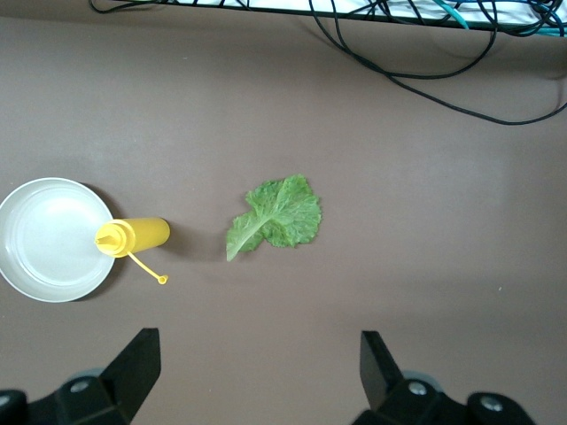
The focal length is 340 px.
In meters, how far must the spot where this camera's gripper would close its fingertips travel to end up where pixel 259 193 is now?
0.404

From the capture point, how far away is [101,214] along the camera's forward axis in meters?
0.548

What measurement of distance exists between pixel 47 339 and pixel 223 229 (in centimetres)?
35.0

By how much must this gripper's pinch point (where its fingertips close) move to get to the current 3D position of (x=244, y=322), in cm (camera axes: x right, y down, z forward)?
(-5.9, 12.1, 40.5)

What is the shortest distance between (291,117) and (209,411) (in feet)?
1.672

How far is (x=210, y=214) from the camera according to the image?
0.563m

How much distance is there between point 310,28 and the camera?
0.555 meters

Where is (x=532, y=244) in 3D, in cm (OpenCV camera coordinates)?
(41.0, 5.1, 56.6)

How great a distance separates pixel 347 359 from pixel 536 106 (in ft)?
1.715

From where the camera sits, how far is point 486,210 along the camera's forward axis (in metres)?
0.564

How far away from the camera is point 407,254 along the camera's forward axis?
0.566m

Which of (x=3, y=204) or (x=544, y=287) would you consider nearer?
(x=3, y=204)

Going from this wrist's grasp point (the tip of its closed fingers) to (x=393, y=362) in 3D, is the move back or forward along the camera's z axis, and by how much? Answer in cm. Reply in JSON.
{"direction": "back", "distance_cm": 4.2}

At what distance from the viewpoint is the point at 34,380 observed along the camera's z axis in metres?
0.570

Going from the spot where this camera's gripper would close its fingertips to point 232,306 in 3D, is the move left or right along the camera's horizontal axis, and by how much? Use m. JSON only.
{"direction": "left", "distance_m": 0.077}

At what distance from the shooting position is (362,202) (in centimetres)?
56.3

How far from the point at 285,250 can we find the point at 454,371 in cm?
35.0

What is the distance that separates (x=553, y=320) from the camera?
0.570 meters

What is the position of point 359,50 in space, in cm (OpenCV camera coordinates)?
(12.0, -26.8, 55.6)

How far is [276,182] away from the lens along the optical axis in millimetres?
558

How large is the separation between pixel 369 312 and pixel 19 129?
2.137 feet

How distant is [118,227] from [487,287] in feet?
1.874

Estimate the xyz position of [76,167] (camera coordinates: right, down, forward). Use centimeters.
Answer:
(-34.4, -7.6, 55.9)
